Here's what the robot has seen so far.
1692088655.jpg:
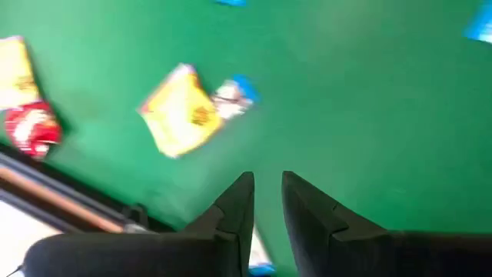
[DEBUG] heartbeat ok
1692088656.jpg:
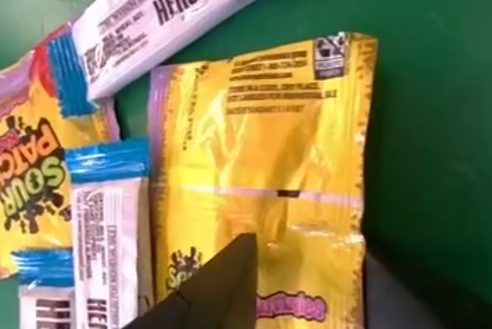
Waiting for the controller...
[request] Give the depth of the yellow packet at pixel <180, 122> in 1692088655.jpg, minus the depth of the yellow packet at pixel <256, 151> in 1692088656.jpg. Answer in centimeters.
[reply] 15.4
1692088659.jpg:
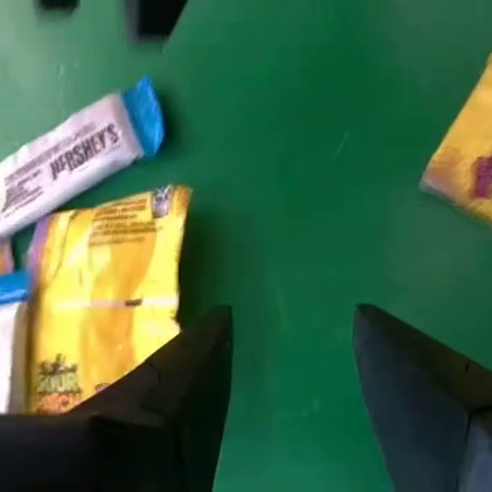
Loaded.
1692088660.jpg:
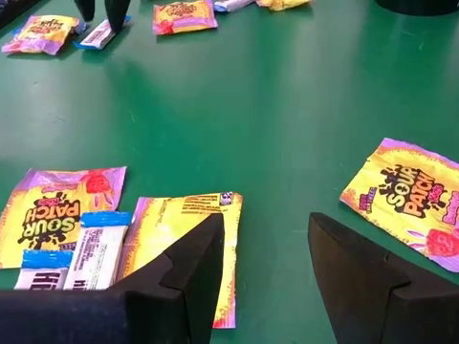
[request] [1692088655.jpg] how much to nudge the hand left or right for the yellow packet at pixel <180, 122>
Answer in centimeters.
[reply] 8.0 to the left
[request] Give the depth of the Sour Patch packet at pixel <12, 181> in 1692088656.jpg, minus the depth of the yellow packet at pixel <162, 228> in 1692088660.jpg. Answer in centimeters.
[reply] -4.1
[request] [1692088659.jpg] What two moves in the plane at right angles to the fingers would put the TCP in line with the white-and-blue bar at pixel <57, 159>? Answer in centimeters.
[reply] 8.5 to the left, 3.1 up
